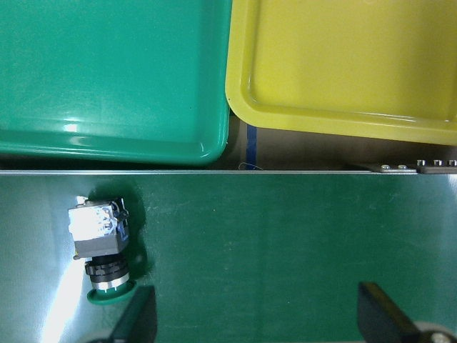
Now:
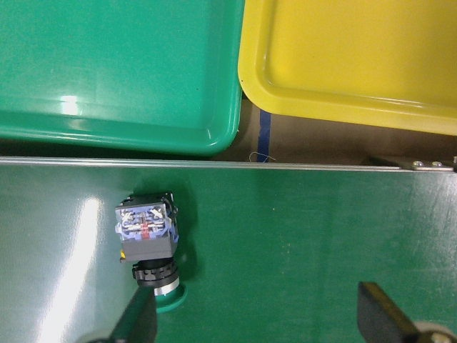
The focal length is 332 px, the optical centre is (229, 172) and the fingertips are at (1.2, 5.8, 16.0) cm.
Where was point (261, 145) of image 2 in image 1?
[249, 156]
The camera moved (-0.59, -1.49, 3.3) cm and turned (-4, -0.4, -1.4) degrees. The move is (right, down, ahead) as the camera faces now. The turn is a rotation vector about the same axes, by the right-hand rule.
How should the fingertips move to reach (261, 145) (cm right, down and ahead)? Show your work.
Match in image 1: (249, 156)
Lens distortion: small
With the camera's turn undone = (249, 156) rotated by (4, 0.4, 1.4) degrees = (252, 133)
Disparity in y = 133 − 145 = -12 px
Pixels from centre = 133 − 172 = -39 px
Depth = (focal length × move down − pixels from centre × move ahead) ÷ disparity = (332 × (-1.49) − (-39) × 3.3) ÷ (-12) = (-494.68 − (-128.7)) ÷ (-12) = -365.98 ÷ (-12) = 30.5 cm
Right of the camera = (x − centre x) × depth ÷ focal length = (261 − 229) × 30.5 ÷ 332 = 2.9 cm
Down from the camera = (y − centre y) × depth ÷ focal length = (145 − 172) × 30.5 ÷ 332 = -2.5 cm
From the fingertips = (right, down, depth) − fingertips = (2.9, -2.5, 30.5) − (1.2, 5.8, 16.0) = (1.7, -8.3, 14.5) cm
Between the fingers? no
